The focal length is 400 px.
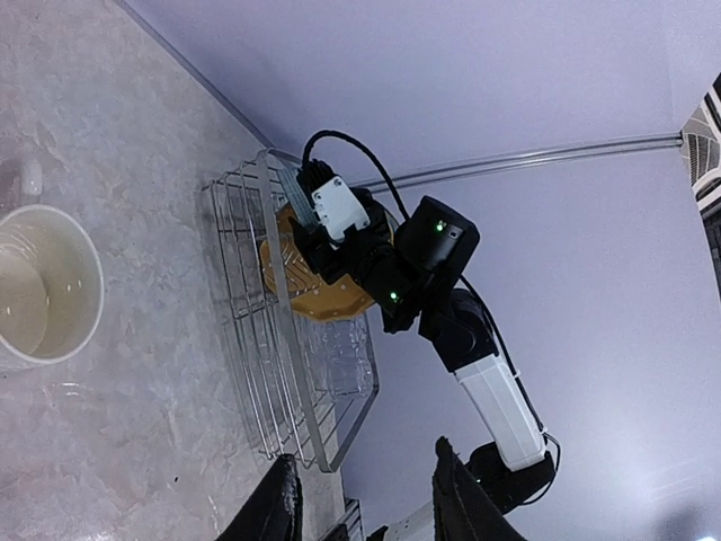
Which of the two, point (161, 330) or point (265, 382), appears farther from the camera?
point (265, 382)

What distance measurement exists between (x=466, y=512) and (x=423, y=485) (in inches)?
33.45

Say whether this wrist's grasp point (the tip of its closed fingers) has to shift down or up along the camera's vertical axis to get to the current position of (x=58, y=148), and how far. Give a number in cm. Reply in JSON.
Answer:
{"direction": "up", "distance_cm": 15.5}

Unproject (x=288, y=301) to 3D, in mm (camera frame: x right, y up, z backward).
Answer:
(-78, -32, -420)

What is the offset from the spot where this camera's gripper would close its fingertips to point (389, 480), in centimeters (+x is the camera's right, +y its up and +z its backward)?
(6.0, -42.0, -71.7)

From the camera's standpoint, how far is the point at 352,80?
0.578 meters

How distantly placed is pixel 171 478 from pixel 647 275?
95.3 centimetres

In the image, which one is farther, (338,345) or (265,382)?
(338,345)

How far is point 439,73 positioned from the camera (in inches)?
22.67

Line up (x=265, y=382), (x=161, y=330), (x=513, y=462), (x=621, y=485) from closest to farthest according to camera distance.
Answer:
1. (x=161, y=330)
2. (x=513, y=462)
3. (x=265, y=382)
4. (x=621, y=485)

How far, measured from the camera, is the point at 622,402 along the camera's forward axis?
2.326ft

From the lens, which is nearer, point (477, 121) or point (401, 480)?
point (477, 121)

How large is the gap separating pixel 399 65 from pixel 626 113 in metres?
0.527

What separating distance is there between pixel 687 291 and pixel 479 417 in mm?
574

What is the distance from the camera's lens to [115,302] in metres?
0.312

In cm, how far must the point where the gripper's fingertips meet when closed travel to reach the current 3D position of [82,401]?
28.3

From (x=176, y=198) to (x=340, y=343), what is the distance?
373 mm

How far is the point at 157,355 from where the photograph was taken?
0.354 metres

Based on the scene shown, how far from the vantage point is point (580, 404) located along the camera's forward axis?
0.737 m

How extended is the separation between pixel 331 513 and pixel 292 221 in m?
0.563

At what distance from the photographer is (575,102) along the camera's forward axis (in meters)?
0.651

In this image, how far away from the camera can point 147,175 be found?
37.4 cm

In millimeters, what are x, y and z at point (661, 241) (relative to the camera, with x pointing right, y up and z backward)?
(699, 68, -745)

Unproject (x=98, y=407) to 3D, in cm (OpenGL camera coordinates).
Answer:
(-22.0, -11.4, -27.0)

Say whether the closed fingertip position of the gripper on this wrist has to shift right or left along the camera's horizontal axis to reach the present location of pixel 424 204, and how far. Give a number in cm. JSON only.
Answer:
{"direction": "right", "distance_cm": 6.0}

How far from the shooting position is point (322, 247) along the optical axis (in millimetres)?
454

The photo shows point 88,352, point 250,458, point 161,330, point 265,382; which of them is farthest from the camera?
point 265,382
